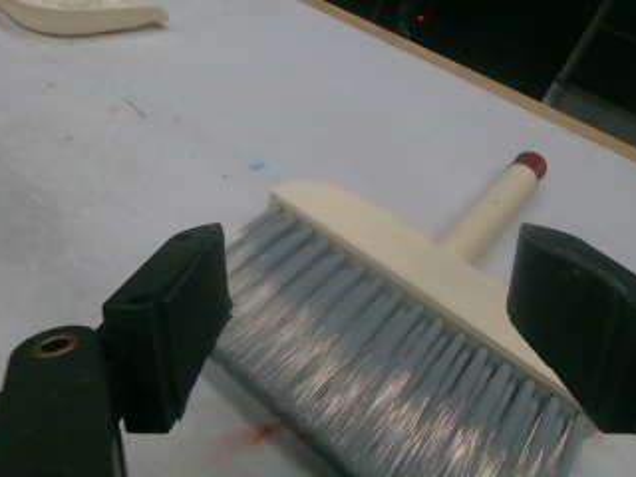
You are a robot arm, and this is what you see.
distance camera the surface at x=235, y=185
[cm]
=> Close to 22.9 cm.
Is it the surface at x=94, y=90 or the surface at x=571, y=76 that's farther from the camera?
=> The surface at x=571, y=76 is the farther one.
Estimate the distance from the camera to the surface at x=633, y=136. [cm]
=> 136.5 cm, roughly.
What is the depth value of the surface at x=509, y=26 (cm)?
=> Maybe 153.9 cm.
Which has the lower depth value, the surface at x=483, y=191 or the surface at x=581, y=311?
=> Going with the surface at x=581, y=311.
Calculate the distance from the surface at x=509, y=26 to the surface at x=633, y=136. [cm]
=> Roughly 57.6 cm in a straight line.
